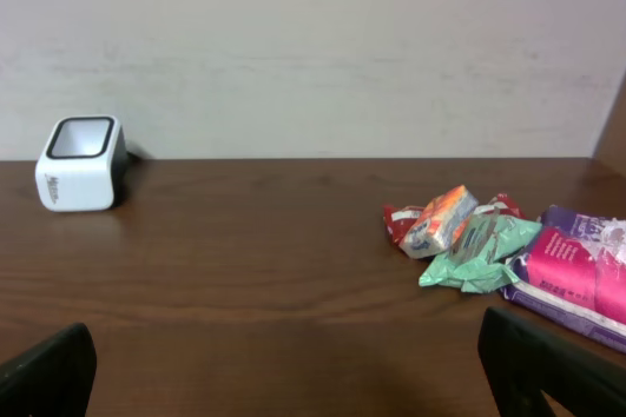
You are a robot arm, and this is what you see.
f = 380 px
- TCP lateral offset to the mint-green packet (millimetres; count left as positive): -166
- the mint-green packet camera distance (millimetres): 335
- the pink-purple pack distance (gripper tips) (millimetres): 310
